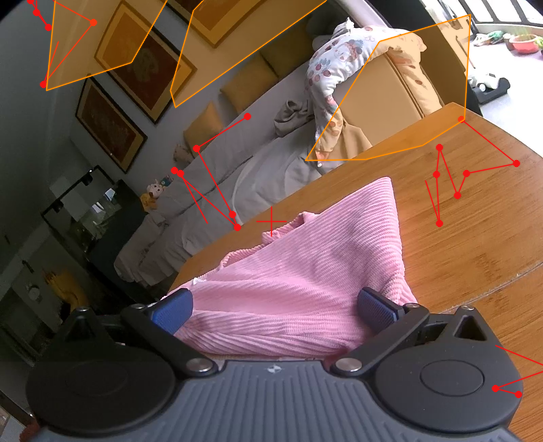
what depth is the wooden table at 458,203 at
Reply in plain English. The distance between the lens and the wooden table at 458,203 is 0.5 ft.
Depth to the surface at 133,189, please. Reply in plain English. The camera sees the surface at 133,189 at a depth of 8.7 ft.
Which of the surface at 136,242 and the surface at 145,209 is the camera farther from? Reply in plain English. Ranking the surface at 136,242 and the surface at 145,209 by depth, the farther comes out as the surface at 145,209.
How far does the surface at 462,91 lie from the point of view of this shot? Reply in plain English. The distance from the camera to the surface at 462,91 comes out to 2.8 ft.
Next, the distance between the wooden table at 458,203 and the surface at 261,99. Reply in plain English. The wooden table at 458,203 and the surface at 261,99 sit about 4.9 ft from each other.
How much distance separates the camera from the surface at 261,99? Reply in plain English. In camera coordinates, the surface at 261,99 has a depth of 4.6 ft.
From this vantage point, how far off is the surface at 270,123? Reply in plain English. The distance between the lens and the surface at 270,123 is 4.7 ft.
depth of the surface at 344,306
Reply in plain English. The surface at 344,306 sits 0.4 ft from the camera.
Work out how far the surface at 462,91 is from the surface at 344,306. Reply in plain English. The surface at 462,91 and the surface at 344,306 sit about 4.5 ft from each other.
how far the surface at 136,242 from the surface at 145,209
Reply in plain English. The distance of the surface at 136,242 from the surface at 145,209 is about 1.6 ft.
